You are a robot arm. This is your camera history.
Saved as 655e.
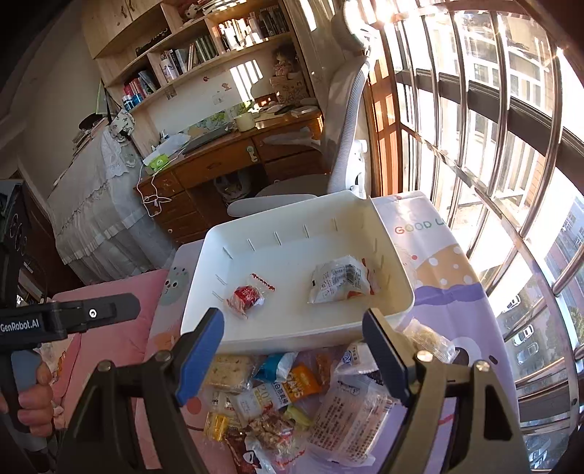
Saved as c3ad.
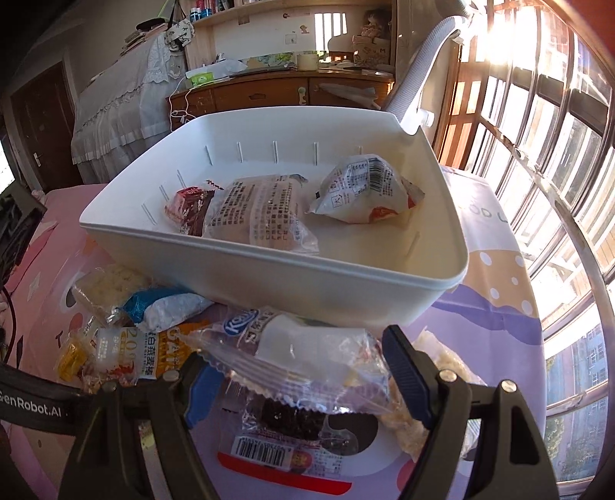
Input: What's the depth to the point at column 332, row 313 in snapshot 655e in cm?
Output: The point at column 332, row 313 in snapshot 655e sits about 33.3 centimetres away.
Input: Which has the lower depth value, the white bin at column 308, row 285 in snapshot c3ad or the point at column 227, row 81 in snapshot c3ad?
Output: The white bin at column 308, row 285 in snapshot c3ad is the nearer one.
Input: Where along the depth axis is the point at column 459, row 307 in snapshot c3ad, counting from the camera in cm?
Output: That's 17.0 centimetres.
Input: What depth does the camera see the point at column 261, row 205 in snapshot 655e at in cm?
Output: The depth is 53.8 centimetres.
